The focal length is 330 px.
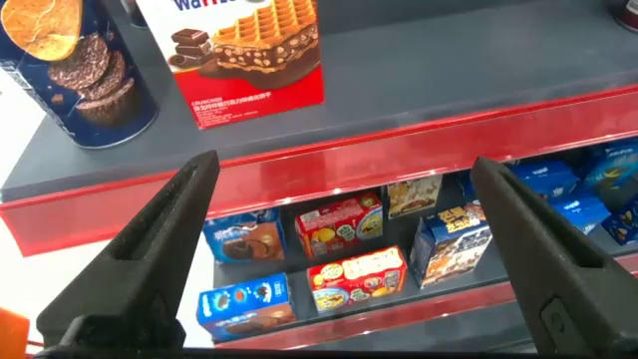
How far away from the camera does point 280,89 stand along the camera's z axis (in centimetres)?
23.2

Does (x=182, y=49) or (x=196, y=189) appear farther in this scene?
(x=182, y=49)

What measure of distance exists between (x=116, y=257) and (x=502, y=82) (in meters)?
0.27

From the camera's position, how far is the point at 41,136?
259 millimetres

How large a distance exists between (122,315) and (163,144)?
0.20m

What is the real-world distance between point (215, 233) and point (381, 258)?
0.949 ft

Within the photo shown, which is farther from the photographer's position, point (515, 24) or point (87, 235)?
point (515, 24)

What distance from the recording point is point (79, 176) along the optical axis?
0.23 m

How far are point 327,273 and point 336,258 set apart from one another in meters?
0.12

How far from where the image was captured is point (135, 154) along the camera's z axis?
23.5cm

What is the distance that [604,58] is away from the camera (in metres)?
0.26

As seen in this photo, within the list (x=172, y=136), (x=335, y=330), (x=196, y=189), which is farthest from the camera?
(x=335, y=330)

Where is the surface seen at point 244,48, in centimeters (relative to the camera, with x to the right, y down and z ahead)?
(-4.7, -8.6, 20.6)

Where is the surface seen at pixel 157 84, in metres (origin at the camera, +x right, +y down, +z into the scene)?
(-0.143, -0.089, 0.288)

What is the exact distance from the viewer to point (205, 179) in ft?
0.37

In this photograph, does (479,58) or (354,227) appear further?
(354,227)

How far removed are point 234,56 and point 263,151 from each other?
65 mm

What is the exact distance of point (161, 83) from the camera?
28.8 cm

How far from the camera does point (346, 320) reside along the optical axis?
53.0 centimetres

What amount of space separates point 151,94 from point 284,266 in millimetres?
427

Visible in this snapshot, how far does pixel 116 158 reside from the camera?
235mm

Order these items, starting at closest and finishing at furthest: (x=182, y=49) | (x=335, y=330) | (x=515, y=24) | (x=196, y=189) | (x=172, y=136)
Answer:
(x=196, y=189), (x=182, y=49), (x=172, y=136), (x=515, y=24), (x=335, y=330)

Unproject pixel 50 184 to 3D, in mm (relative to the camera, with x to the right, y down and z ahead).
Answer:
(-188, 0, 227)
